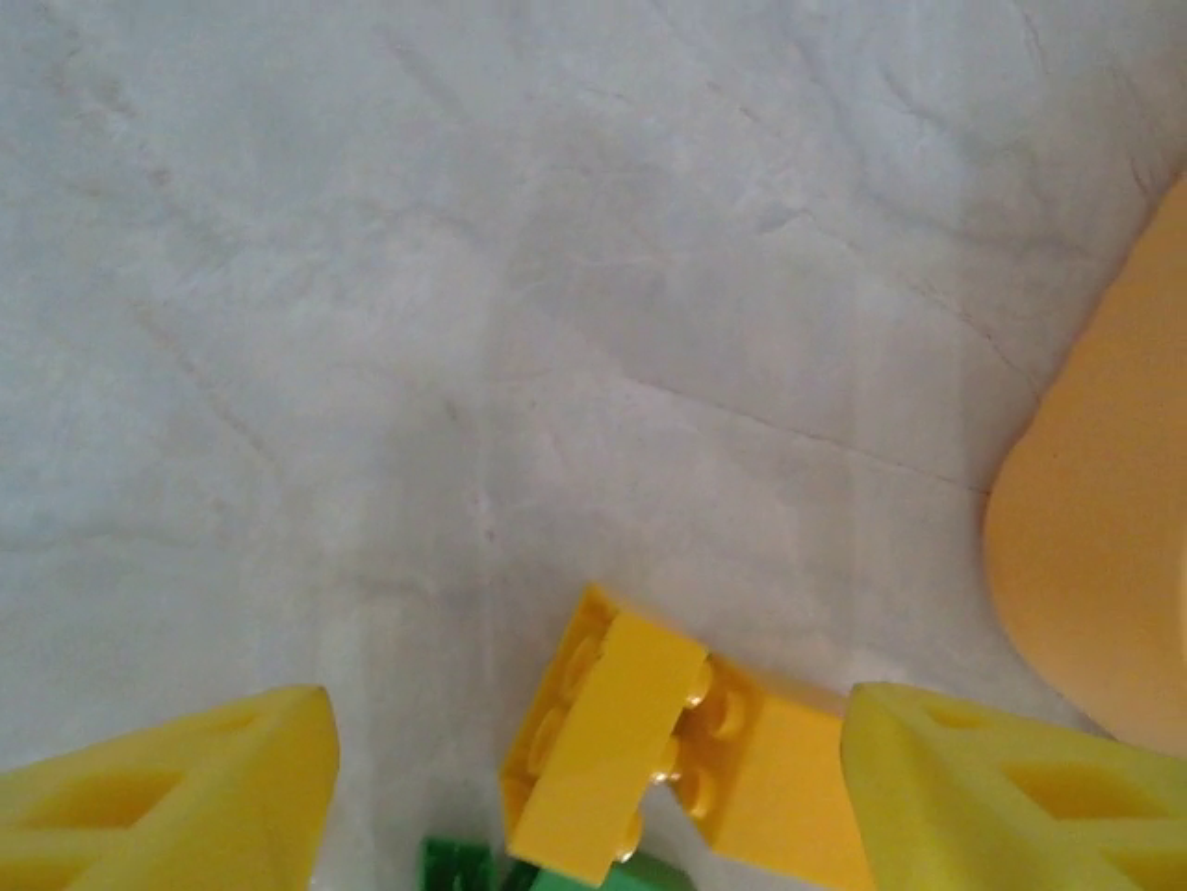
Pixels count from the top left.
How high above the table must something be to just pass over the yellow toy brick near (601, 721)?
Approx. 1.2 inches
